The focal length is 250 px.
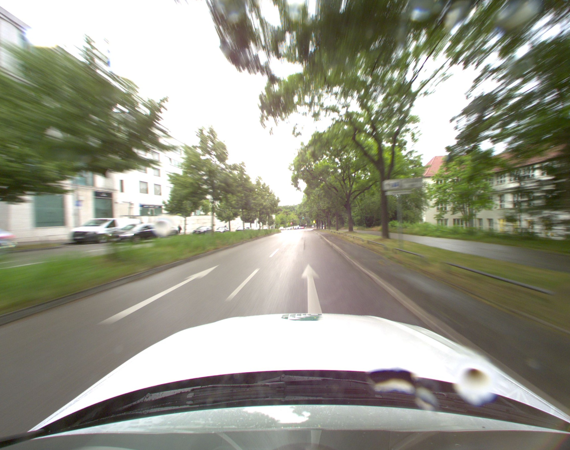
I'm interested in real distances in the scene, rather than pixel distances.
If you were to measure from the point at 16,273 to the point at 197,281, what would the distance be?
3.38 m

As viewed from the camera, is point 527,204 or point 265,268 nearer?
point 265,268

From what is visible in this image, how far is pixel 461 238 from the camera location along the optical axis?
13.3 meters

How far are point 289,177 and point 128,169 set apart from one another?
54.7 ft

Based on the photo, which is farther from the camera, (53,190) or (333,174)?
(333,174)

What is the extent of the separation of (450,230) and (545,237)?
6.27 m

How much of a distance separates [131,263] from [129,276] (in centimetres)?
132

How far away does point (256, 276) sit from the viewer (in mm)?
7023

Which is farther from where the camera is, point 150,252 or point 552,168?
point 552,168

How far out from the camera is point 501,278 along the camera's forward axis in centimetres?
493

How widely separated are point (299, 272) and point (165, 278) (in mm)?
3823

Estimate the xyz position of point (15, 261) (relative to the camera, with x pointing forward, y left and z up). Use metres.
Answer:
(6.24, 6.35, -0.85)

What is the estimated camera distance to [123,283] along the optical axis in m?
6.85

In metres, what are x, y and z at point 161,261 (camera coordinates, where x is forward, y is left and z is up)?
(9.07, 4.35, -1.28)

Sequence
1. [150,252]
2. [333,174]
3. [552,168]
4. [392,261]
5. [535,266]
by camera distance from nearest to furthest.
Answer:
[535,266] → [392,261] → [150,252] → [552,168] → [333,174]

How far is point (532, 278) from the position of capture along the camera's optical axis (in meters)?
4.52

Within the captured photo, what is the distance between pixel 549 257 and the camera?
6980 mm

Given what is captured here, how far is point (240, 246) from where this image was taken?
16735mm

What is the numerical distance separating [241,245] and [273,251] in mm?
4895

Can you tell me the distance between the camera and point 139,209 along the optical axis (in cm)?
4118

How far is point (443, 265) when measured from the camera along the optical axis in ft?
20.0

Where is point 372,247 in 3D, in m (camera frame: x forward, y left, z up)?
(11.65, -4.22, -1.06)

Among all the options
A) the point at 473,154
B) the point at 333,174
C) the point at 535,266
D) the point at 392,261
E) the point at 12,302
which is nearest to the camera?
the point at 12,302
